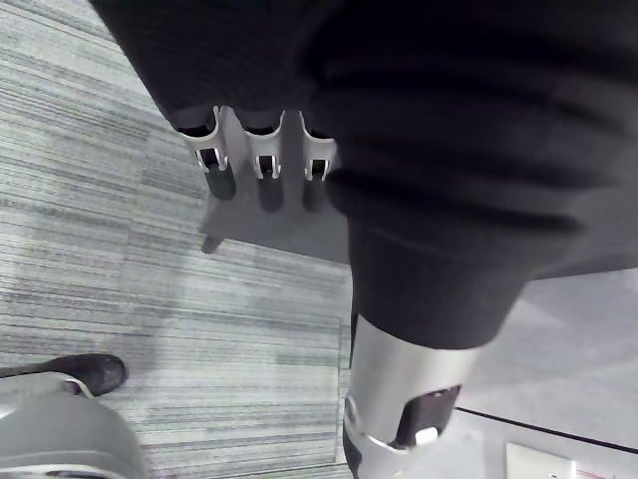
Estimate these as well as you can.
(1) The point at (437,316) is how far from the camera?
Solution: 67 mm.
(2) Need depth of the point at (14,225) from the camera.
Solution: 487 mm.
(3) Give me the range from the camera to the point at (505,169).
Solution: 50 mm.
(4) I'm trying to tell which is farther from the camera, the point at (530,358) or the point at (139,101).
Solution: The point at (139,101).
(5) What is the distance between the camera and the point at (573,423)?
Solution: 418 mm.
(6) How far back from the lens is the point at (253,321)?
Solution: 651 mm.
